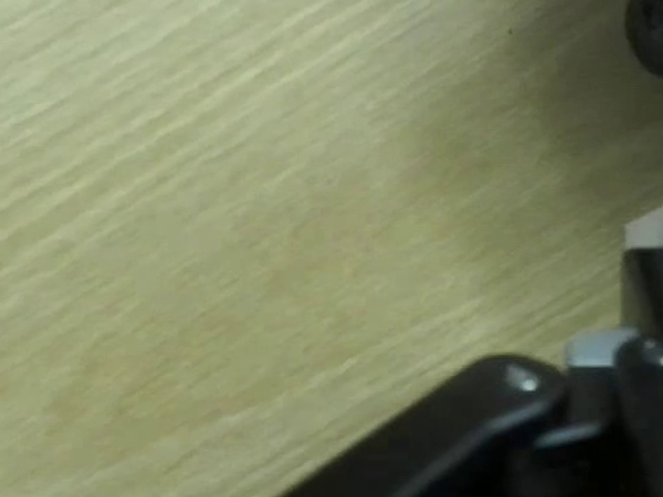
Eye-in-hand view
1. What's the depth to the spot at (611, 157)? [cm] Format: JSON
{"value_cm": 26.8}
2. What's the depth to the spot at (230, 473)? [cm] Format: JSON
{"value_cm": 27.3}
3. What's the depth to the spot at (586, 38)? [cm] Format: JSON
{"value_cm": 26.6}
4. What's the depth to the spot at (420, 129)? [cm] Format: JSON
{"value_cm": 26.8}
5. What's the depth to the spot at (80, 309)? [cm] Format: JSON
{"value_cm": 27.0}
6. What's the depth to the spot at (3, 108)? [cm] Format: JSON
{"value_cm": 26.8}
